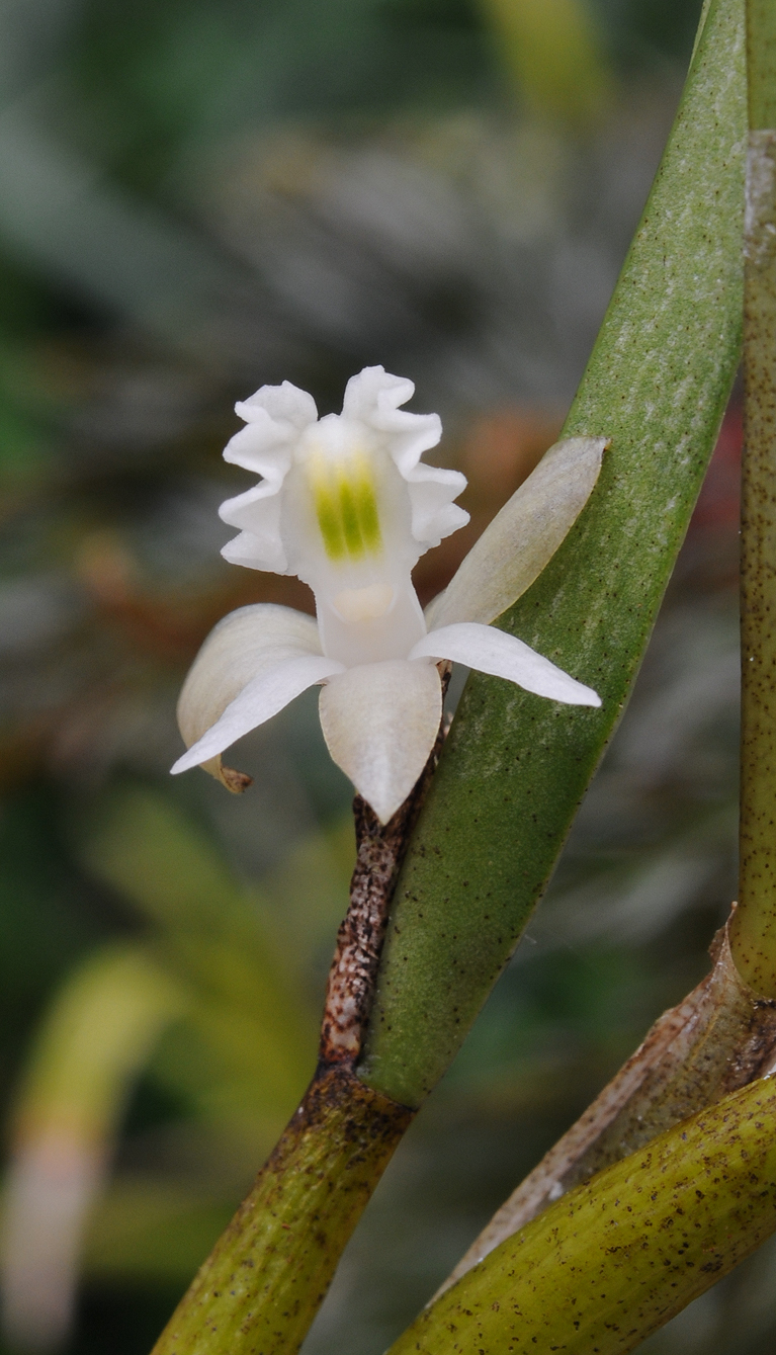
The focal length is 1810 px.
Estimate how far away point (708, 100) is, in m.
0.08
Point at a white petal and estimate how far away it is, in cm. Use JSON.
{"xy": [522, 535], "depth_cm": 8.1}
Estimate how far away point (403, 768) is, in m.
0.08
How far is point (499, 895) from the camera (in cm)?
8.1
